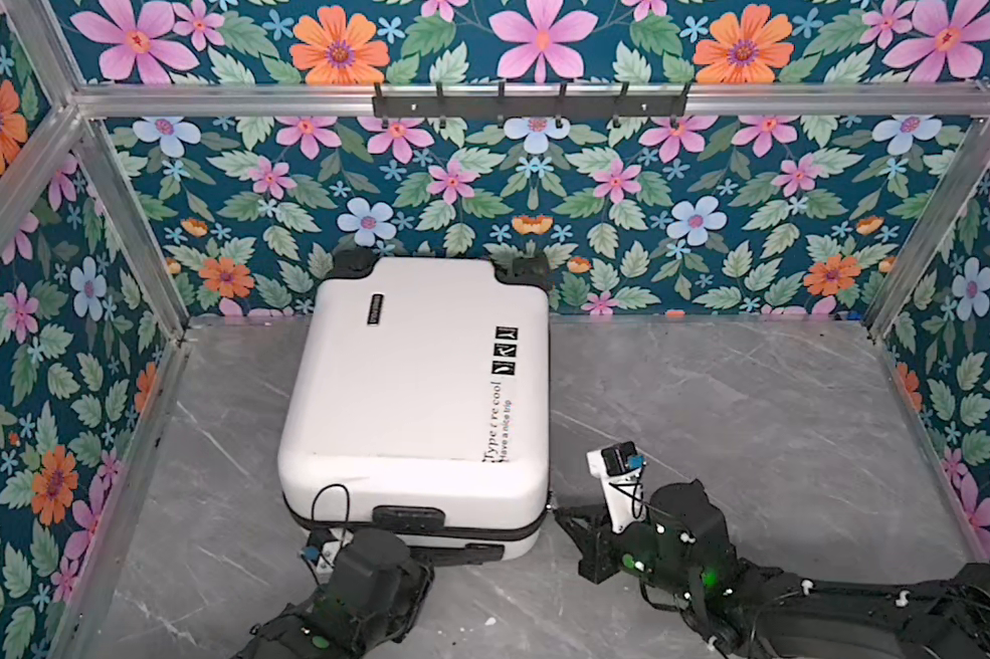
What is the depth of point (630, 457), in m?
0.773
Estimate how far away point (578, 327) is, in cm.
121.7
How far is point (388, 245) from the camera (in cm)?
114.4
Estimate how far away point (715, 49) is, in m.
0.916
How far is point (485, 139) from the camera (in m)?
1.008
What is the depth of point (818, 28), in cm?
89.0
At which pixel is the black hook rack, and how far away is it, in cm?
(438, 105), 93.6 cm
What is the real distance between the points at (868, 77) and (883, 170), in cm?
15.8
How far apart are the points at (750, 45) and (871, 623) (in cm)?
70.6
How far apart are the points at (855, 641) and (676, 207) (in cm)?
71.3
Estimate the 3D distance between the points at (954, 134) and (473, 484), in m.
0.813
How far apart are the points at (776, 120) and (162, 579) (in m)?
1.005
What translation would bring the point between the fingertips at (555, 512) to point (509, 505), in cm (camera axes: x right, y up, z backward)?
-5.7, 1.8, 6.0
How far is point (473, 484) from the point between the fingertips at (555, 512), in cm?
13.1
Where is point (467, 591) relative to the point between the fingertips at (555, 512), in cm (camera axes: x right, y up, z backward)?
-10.6, -10.8, -5.5
